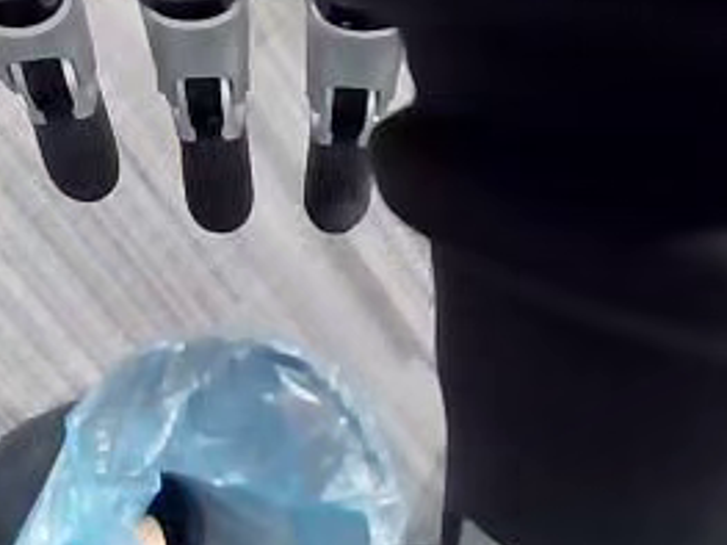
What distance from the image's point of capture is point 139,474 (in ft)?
1.290

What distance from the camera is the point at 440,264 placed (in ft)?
0.241

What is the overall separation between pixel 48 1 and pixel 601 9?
0.312ft

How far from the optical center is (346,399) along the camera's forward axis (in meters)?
0.490

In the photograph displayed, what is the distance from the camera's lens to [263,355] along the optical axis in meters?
0.463

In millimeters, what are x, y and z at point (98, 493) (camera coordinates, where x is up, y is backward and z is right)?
(-102, -376, -124)

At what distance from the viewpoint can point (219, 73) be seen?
0.148 m

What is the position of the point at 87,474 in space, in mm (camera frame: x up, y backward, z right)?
(-94, -378, -129)

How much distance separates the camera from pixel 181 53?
14.1cm

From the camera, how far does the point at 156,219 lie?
0.719 m

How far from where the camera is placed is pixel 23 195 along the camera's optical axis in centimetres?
65.5
